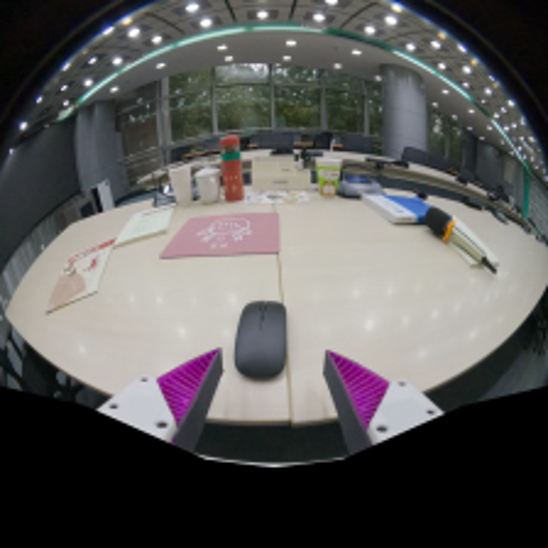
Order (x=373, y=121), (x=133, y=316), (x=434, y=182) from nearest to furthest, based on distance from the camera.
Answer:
(x=133, y=316) → (x=434, y=182) → (x=373, y=121)

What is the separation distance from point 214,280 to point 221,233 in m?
0.17

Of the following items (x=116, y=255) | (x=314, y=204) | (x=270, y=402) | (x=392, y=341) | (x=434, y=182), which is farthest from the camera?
(x=434, y=182)

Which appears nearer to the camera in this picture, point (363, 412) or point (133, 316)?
point (363, 412)

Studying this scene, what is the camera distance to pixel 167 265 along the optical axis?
39.4cm

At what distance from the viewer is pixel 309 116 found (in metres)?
4.28

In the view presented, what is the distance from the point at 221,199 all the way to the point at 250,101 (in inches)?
197.97

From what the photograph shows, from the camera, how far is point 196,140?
4.25m

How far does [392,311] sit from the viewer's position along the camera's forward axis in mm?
276

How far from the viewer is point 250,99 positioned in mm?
3840

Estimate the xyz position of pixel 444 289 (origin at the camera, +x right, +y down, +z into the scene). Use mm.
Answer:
(316, 31, 302)

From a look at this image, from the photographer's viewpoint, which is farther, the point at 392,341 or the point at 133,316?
the point at 133,316

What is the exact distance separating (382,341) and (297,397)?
0.13 m

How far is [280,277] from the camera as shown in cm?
35.8

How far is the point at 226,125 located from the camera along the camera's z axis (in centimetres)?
419.8

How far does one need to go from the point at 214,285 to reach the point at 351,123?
612.4cm

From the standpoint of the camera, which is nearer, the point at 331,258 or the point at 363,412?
the point at 363,412

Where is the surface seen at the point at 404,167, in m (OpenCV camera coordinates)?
(1.287, -1.043, 1.621)

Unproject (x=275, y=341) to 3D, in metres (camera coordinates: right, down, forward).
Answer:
(0.001, 0.073, 0.222)

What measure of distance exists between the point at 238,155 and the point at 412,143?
13.694ft

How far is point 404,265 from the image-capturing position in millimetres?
367

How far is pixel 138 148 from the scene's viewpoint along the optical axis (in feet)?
12.91

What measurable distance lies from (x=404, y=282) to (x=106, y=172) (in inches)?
223.59
